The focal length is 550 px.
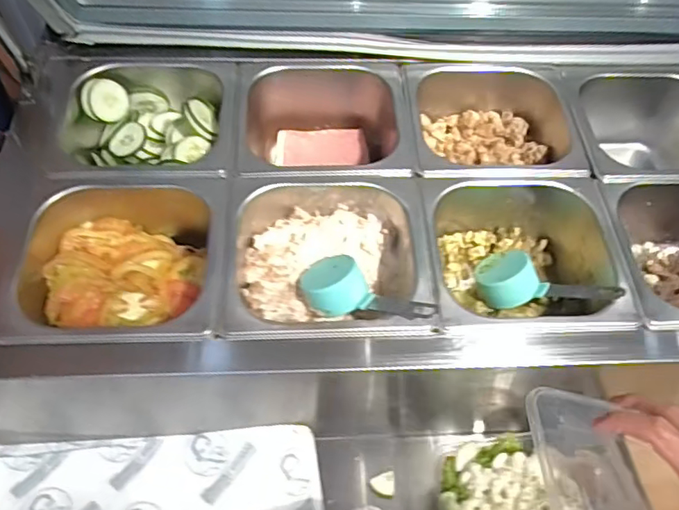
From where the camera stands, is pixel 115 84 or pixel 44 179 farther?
pixel 115 84

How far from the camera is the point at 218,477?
50.7 cm

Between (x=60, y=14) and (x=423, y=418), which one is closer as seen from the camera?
(x=60, y=14)

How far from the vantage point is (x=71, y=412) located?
1.752 feet

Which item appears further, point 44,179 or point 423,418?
point 423,418

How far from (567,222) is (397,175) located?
175mm

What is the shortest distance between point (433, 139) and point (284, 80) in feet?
0.60

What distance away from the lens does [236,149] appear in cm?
53.5

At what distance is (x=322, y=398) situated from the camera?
638 mm

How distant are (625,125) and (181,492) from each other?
65.6 cm

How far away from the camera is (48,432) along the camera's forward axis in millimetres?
535

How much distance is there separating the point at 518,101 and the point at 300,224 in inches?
12.04

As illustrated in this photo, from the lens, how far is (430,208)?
1.674 feet

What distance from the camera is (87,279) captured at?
47.9cm

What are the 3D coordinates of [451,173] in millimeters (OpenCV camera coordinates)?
(112, -81, 551)

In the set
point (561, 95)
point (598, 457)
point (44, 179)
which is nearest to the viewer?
point (598, 457)

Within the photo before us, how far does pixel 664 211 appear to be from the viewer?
62.7 cm

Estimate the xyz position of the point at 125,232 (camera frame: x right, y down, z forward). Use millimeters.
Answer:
(-211, -22, 543)

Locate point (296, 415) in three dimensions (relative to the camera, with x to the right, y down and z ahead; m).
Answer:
(-0.041, 0.153, 0.527)

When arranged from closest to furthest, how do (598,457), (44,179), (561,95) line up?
(598,457) < (44,179) < (561,95)

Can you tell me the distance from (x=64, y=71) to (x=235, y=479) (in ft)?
1.58

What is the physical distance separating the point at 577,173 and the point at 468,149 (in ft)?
0.39

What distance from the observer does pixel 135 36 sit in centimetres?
62.7
